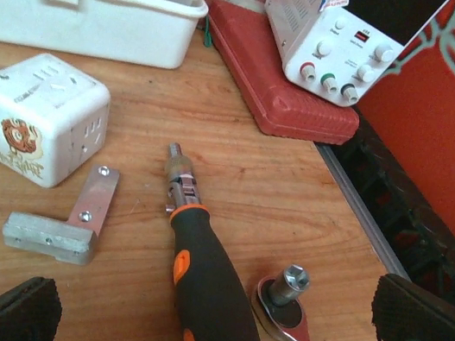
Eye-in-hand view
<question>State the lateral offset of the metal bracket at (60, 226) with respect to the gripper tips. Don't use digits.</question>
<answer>left: three inches</answer>
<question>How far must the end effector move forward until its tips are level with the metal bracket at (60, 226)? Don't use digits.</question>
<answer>three inches</answer>
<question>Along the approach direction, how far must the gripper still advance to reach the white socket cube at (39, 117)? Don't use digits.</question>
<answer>four inches</answer>
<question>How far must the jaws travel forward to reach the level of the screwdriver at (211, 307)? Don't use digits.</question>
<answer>two inches</answer>
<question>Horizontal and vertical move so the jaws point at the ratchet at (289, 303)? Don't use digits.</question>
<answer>right: two inches / down: four inches</answer>
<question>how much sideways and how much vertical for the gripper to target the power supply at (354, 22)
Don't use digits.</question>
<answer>right: five inches / up: two inches</answer>
